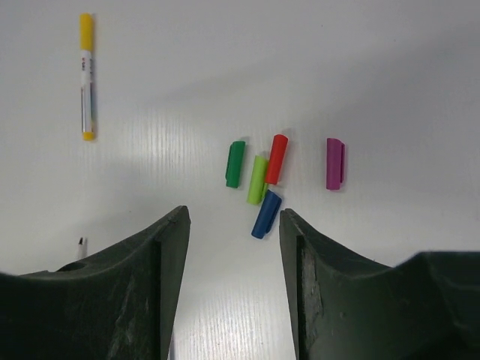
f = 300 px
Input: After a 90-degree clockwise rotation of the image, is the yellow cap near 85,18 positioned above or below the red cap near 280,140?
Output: above
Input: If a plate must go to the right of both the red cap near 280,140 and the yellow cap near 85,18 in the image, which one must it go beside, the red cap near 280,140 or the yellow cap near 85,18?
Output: the red cap
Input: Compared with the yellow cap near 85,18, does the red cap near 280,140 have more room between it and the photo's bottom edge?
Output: no
